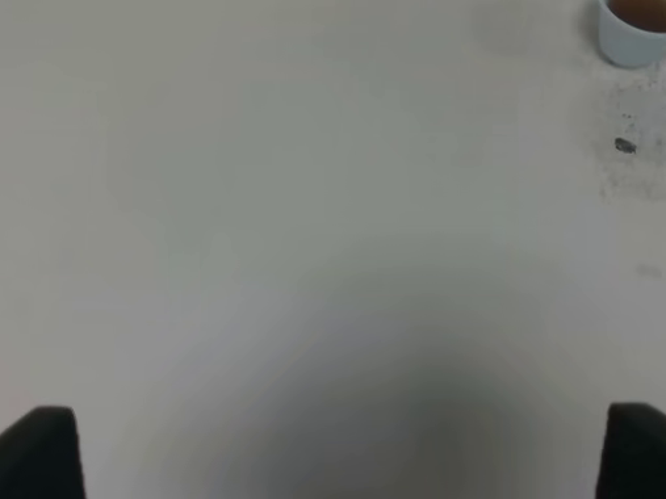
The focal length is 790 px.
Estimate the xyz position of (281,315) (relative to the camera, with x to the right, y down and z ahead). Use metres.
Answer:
(-0.024, 0.031, 0.376)

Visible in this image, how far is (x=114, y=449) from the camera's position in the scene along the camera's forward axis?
340 mm

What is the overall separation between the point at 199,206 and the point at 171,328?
2.70 inches

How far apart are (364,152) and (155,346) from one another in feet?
0.50

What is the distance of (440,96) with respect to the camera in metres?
0.45

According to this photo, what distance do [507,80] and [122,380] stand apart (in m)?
0.27

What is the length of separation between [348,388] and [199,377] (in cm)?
6.7

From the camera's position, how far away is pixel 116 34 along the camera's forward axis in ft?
1.52

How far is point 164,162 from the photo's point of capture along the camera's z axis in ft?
1.37

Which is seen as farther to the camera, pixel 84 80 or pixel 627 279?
pixel 84 80

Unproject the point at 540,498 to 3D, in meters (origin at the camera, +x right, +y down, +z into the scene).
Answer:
(0.087, 0.104, 0.338)

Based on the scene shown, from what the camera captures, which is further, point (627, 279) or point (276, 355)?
point (627, 279)

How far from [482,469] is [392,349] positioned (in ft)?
0.21

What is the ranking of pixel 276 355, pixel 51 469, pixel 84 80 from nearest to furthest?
pixel 51 469 → pixel 276 355 → pixel 84 80

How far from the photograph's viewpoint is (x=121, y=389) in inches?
13.93

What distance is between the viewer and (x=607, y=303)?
1.268ft

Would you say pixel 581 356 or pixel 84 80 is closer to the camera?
pixel 581 356

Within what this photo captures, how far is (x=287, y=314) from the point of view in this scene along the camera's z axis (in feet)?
1.24

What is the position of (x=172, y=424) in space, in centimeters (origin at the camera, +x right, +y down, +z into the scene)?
(-6.9, 7.6, 34.7)

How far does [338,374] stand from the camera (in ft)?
1.19

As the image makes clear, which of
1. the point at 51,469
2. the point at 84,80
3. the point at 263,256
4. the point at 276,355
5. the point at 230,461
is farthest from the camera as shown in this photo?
the point at 84,80

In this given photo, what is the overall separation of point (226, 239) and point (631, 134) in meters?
0.23

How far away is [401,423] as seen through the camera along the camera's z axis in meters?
0.35
